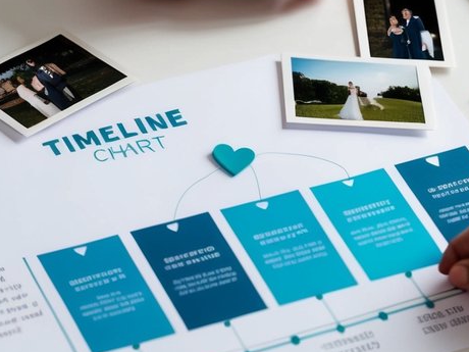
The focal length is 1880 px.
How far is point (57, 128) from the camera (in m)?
1.240
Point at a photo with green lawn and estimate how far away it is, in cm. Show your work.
Position in the image: (356, 93)
Edge pixels: (283, 87), (430, 100)
Size in the image = √((430 − 283)² + (100 − 87)²) = 148 px
True size ≈ 9.9 cm
Distance from the camera = focal length × true size ÷ size in the image = 1880 × 9.9 ÷ 148 = 125.8 cm
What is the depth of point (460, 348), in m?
1.128
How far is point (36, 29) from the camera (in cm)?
131.3
